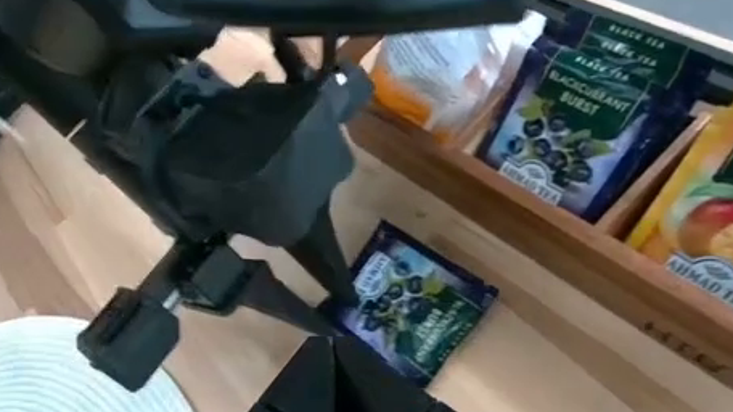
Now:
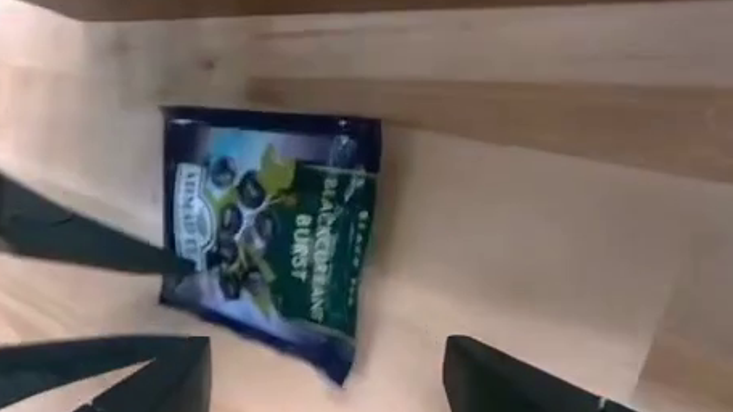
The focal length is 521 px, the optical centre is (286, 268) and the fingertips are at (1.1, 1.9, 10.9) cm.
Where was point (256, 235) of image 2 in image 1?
[405, 306]
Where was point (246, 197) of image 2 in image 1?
[410, 286]
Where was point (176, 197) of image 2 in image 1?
[366, 265]
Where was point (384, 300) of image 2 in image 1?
[450, 369]
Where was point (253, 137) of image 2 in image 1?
[426, 261]
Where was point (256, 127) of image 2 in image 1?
[430, 258]
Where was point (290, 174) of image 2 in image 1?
[439, 288]
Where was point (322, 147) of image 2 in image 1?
[463, 286]
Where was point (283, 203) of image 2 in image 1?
[429, 299]
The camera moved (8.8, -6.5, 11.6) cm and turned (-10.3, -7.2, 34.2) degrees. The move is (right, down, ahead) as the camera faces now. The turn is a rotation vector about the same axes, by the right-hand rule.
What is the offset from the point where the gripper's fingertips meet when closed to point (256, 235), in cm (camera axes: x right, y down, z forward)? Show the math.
Same point in image 1: (405, 306)
Lens distortion: small
With the camera's turn undone = (405, 306) rotated by (10.3, 7.2, -34.2) degrees = (448, 120)
Disparity in x = 448 - 256 = 192 px
Pixels from centre = 448 - 286 = 162 px
Depth = (focal length * move right - pixels from centre * move ahead) / disparity = (521 * 8.8 - 162 * 11.6) / 192 = (4584.8 - 1879.2) / 192 = 2705.6 / 192 = 14.1 cm
Right of the camera = (x - centre x) * depth / focal length = (256 - 286) * 14.1 / 521 = -0.8 cm
Down from the camera = (y - centre y) * depth / focal length = (235 - 268) * 14.1 / 521 = -0.9 cm
Offset = (right, down, depth) - fingertips = (-0.8, -0.9, 14.1) - (1.1, 1.9, 10.9) = (-1.9, -2.8, 3.2) cm
Is that point where the fingertips would close? no
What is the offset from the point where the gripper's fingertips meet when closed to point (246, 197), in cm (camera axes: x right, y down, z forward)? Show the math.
Same point in image 1: (410, 286)
Lens distortion: small
With the camera's turn undone = (410, 286) rotated by (10.3, 7.2, -34.2) degrees = (441, 98)
Disparity in x = 441 - 246 = 195 px
Pixels from centre = 441 - 286 = 155 px
Depth = (focal length * move right - pixels from centre * move ahead) / disparity = (521 * 8.8 - 155 * 11.6) / 195 = (4584.8 - 1798) / 195 = 2786.8 / 195 = 14.3 cm
Right of the camera = (x - centre x) * depth / focal length = (246 - 286) * 14.3 / 521 = -1.1 cm
Down from the camera = (y - centre y) * depth / focal length = (197 - 268) * 14.3 / 521 = -1.9 cm
Offset = (right, down, depth) - fingertips = (-1.1, -1.9, 14.3) - (1.1, 1.9, 10.9) = (-2.2, -3.8, 3.4) cm
Is that point where the fingertips would close? no
